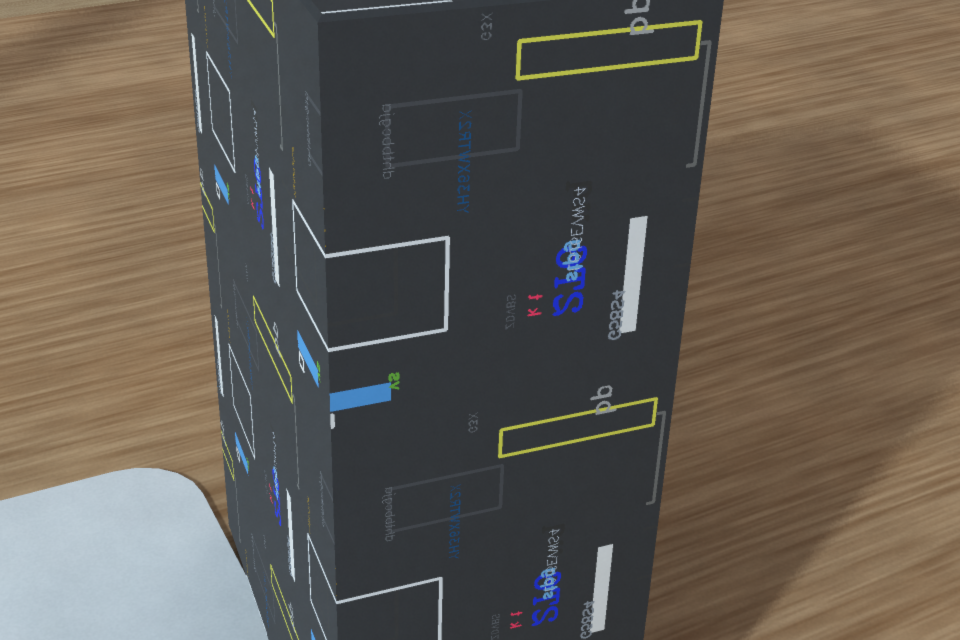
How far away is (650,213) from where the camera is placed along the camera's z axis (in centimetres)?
20.0

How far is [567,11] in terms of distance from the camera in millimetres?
178

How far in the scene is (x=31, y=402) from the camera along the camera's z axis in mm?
371

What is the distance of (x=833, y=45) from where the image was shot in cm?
62.7

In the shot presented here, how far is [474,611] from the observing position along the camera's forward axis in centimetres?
22.8

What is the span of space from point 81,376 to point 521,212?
225mm

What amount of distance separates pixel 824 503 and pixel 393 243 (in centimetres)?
19.4

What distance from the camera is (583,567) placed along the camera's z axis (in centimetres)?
23.2

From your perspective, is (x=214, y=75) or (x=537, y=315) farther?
(x=214, y=75)

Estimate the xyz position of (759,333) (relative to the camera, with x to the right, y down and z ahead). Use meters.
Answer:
(0.084, 0.004, 0.412)

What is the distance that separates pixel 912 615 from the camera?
31.1 centimetres

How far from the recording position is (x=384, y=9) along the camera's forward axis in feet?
0.557

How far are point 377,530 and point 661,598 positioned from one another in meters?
0.120

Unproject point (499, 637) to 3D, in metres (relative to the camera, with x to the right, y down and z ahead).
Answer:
(0.003, 0.054, 0.234)

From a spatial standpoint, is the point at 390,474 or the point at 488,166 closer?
the point at 488,166

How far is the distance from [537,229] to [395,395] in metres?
0.032

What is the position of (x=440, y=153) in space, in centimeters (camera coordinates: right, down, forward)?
(-0.5, -2.2, 18.2)

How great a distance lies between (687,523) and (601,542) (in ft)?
0.361

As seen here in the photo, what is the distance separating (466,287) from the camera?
0.639 feet

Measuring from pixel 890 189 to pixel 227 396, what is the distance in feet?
0.972

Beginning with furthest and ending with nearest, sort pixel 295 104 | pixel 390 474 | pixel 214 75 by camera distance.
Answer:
pixel 214 75, pixel 390 474, pixel 295 104

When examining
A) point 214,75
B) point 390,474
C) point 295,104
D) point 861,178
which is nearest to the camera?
point 295,104
